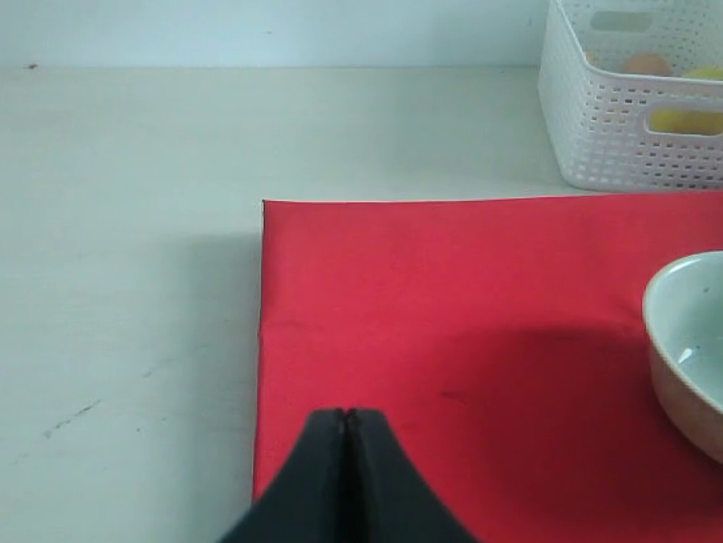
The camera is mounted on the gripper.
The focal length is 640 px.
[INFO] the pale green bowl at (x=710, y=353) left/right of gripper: right
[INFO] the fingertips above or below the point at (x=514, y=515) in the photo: above
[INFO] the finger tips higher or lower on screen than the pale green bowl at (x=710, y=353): lower
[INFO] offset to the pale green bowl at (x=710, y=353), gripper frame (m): 0.18 to the right / 0.07 down / 0.18 forward
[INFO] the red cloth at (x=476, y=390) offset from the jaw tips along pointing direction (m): 0.17
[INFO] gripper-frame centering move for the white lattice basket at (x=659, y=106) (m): 0.20 to the right / 0.03 up
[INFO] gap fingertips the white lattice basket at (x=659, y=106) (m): 0.39
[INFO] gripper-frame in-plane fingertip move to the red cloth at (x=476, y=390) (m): 0.06 to the right / 0.09 down
